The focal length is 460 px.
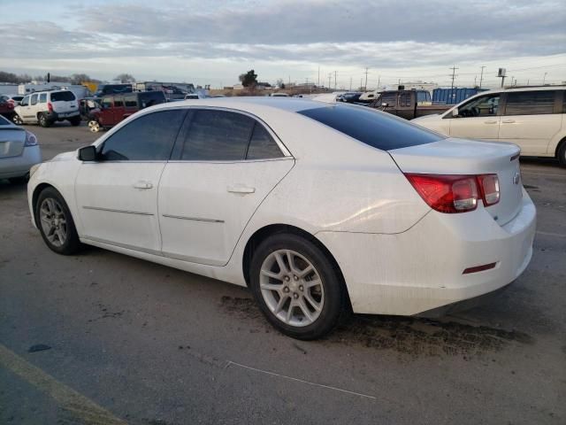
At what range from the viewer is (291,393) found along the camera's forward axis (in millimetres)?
2646

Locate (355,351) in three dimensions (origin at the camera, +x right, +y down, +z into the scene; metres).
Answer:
(0.49, 0.92, 3.05)

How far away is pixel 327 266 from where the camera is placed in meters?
2.90

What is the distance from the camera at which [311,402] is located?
2.56m

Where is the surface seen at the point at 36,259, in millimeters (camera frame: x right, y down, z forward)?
(-2633, 506, 4891)

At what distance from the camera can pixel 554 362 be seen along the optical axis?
9.39 feet

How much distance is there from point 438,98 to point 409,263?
4124 cm

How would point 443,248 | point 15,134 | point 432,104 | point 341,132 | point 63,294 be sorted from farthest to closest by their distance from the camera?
1. point 432,104
2. point 15,134
3. point 63,294
4. point 341,132
5. point 443,248

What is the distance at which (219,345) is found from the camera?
3.17 metres

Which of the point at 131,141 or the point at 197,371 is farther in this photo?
the point at 131,141

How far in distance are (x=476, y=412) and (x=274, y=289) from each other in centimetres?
145

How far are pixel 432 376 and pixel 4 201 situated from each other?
7706 mm

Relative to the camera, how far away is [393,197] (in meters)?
2.68

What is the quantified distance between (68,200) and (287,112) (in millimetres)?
2644

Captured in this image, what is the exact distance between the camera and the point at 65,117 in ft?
83.0

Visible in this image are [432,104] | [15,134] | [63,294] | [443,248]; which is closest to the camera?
[443,248]

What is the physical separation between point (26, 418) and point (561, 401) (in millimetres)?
2927

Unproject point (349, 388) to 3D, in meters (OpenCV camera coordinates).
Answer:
(0.39, 1.03, 2.68)

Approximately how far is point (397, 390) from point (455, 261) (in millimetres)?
815

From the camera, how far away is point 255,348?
3.12 metres

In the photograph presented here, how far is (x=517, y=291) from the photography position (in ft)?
12.6

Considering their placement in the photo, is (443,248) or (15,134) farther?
(15,134)

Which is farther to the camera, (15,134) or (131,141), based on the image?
(15,134)
